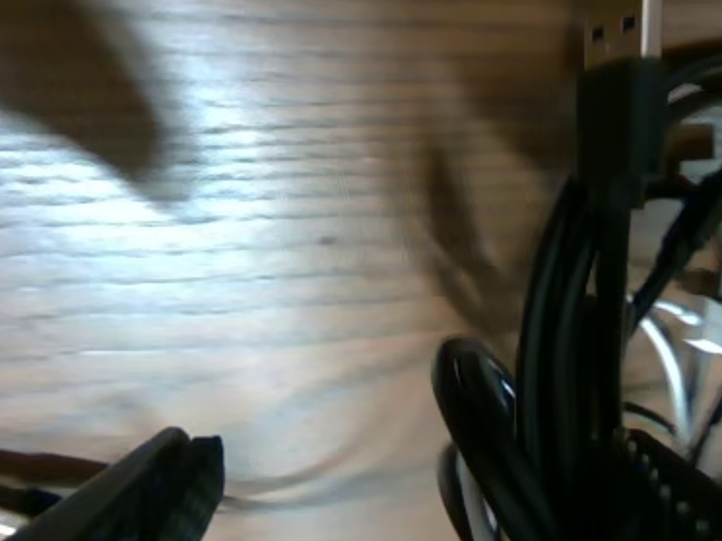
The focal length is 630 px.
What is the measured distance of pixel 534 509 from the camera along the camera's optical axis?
94mm

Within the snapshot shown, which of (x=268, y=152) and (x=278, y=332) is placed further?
(x=278, y=332)

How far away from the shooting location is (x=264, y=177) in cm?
11.0

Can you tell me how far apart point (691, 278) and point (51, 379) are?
163 mm

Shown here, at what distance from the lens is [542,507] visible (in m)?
0.09

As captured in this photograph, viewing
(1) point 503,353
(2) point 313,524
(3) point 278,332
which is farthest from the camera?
(2) point 313,524

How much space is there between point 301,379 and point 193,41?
0.294ft

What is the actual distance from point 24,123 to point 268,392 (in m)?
0.09

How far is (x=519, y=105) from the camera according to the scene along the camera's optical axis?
0.11 metres

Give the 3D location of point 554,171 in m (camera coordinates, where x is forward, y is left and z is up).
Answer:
(0.128, -0.040, 0.021)

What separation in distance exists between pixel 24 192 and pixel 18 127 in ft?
0.04

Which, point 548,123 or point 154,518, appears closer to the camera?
point 154,518

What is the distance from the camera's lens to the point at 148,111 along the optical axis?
0.314 ft

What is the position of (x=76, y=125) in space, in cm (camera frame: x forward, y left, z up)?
(9.5, 4.2, 2.1)

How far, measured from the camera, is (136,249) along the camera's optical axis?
0.11 m

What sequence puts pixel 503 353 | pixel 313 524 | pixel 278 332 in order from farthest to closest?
pixel 313 524 → pixel 503 353 → pixel 278 332

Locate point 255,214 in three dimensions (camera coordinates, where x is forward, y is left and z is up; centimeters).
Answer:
(11.5, 1.9, 1.0)

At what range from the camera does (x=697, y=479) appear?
0.241ft

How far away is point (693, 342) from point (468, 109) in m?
0.14

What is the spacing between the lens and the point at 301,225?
0.396 ft

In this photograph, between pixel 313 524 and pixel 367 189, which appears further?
pixel 313 524

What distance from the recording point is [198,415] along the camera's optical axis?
155mm

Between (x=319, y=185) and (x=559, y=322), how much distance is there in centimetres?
4.9
